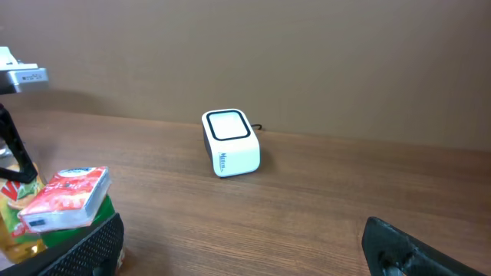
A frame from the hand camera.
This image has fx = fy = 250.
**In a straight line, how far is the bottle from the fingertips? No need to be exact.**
29 cm

